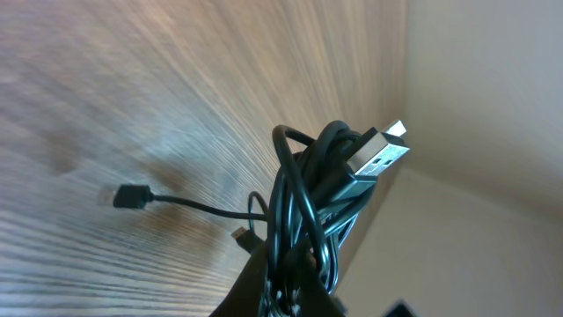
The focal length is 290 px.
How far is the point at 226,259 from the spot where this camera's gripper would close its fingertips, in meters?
0.26

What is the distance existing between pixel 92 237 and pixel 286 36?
0.754 ft

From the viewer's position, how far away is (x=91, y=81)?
15.7 centimetres

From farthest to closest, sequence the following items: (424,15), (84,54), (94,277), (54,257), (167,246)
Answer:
(424,15) → (167,246) → (94,277) → (54,257) → (84,54)

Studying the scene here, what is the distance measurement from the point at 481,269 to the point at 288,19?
2.917 feet

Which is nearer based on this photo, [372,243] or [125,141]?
[125,141]

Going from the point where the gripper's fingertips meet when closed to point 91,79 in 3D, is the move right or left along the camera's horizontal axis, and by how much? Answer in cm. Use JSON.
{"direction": "left", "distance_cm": 10.5}

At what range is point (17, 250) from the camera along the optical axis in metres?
0.16

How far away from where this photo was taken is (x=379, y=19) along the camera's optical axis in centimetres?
42.0

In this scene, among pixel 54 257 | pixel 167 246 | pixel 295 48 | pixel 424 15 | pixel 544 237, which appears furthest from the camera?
pixel 544 237

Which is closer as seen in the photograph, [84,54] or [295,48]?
[84,54]

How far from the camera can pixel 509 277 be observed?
77.0 centimetres

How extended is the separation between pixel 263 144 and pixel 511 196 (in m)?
0.84

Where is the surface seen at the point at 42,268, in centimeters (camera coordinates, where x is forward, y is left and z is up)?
(17.3, 14.7, -6.7)

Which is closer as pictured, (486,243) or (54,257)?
(54,257)

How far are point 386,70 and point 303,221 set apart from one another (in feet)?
1.68

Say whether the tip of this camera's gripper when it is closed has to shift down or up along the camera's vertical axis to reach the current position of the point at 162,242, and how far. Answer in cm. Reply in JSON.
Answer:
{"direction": "down", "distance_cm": 3.7}

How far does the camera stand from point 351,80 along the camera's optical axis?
420 mm

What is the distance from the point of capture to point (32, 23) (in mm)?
131

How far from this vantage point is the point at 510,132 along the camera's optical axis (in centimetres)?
60.1

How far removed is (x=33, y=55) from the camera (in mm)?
134

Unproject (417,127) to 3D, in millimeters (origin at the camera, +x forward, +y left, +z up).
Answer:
(768, -366, 87)

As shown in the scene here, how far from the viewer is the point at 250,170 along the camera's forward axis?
303mm

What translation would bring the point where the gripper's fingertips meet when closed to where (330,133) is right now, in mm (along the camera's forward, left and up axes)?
(3, -17, 43)

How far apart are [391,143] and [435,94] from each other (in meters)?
0.64

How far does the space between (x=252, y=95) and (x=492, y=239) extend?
896mm

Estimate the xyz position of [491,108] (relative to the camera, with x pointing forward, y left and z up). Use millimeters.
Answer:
(578, -428, 103)
